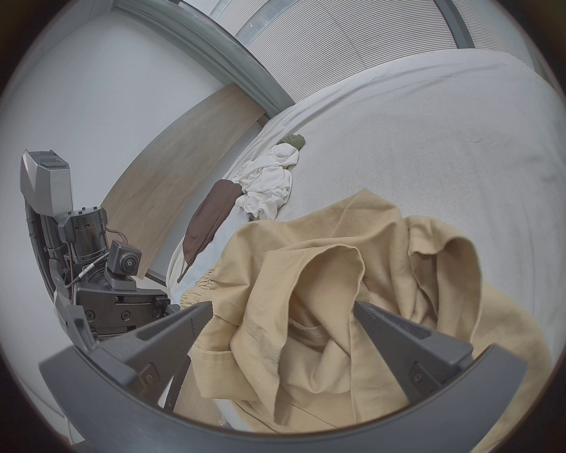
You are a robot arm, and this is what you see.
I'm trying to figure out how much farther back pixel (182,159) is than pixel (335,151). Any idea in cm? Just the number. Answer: 45.8
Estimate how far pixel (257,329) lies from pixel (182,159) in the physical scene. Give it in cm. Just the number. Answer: 97.6
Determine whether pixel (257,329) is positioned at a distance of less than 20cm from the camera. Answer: Yes.
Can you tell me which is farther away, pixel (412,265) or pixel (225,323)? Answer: pixel (225,323)
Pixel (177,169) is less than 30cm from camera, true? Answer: No.
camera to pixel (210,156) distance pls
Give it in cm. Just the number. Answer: 85.2
